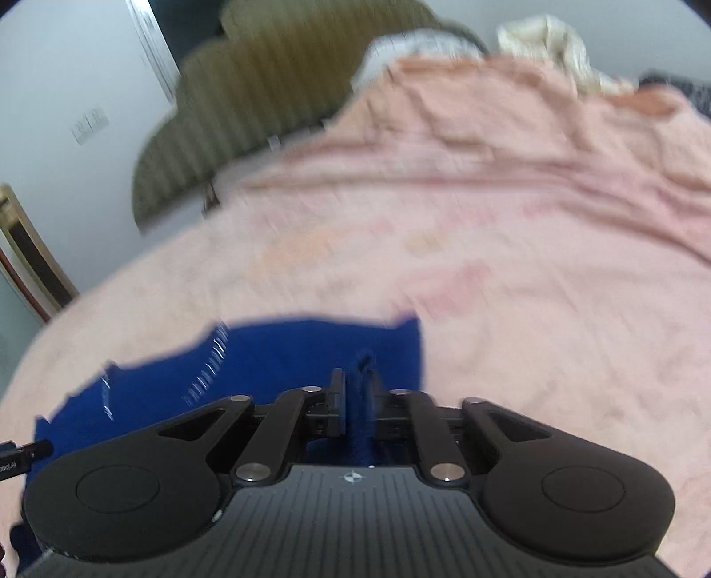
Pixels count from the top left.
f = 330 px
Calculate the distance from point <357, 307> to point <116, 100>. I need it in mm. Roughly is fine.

Looks like 1498 millimeters.

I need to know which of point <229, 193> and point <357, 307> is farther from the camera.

Point <229, 193> is further.

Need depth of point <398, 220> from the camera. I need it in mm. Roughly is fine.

Around 320 millimeters.

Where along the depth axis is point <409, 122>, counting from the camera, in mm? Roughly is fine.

Depth: 505 millimeters.

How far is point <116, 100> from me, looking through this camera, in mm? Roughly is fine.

955 millimeters from the camera.

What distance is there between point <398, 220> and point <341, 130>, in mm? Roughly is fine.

Around 382 millimeters, point to point.

